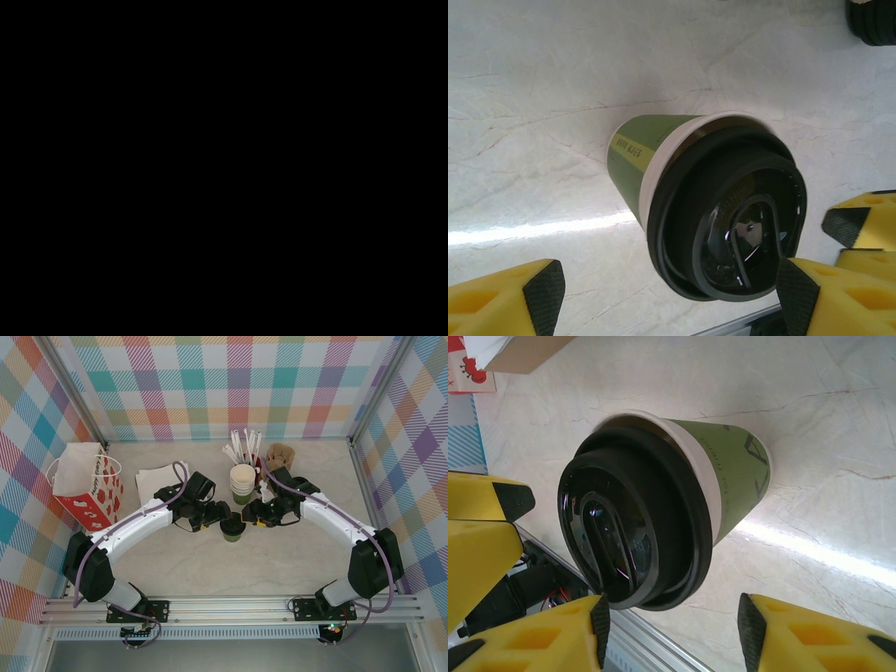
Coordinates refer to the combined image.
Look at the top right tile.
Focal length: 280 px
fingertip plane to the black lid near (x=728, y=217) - 2.6 cm
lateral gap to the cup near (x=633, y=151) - 1.9 cm to the left
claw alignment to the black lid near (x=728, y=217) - 2.4 cm to the right, then 0.4 cm up
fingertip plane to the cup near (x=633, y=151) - 7.3 cm
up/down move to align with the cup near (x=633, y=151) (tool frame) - 1.5 cm up
